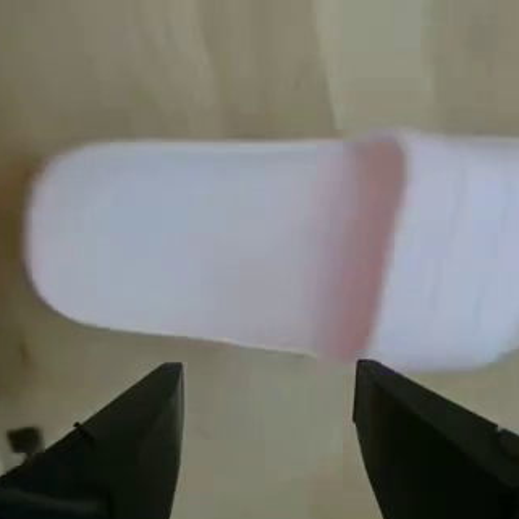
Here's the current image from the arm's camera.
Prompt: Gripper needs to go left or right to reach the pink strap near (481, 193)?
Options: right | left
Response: right

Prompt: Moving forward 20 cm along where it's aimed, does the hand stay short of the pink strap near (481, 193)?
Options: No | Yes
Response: No

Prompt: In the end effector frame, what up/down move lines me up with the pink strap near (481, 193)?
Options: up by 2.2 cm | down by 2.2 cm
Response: up by 2.2 cm

